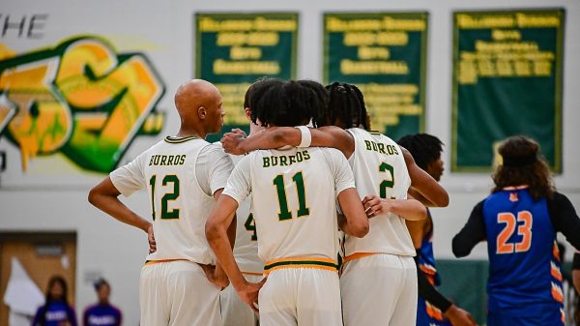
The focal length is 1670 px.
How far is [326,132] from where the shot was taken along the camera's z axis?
8422mm

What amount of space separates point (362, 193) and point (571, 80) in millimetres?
15554

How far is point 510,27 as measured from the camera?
23.8 meters

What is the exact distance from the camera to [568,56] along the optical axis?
2369 centimetres

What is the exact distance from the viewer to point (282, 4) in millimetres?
24669

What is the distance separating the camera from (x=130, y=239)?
2479 centimetres

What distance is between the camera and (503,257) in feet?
37.2

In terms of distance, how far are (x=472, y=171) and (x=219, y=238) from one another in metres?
16.0

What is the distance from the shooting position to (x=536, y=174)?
1132cm

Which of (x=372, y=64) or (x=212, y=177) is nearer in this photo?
(x=212, y=177)

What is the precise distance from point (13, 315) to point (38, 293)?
19.8 inches

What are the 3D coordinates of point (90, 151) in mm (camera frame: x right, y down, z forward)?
(-2990, -174, 24995)

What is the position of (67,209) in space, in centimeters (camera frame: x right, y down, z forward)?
(-339, 71, 2537)

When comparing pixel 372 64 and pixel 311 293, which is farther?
pixel 372 64

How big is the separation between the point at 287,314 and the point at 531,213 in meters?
3.73

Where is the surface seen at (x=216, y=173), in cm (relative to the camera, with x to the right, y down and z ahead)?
(-40, 6, 900)

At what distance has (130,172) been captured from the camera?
9.96 m

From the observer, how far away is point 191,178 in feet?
30.2

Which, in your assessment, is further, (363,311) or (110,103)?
(110,103)

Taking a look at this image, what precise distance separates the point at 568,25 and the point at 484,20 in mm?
1190

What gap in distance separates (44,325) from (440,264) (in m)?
5.97
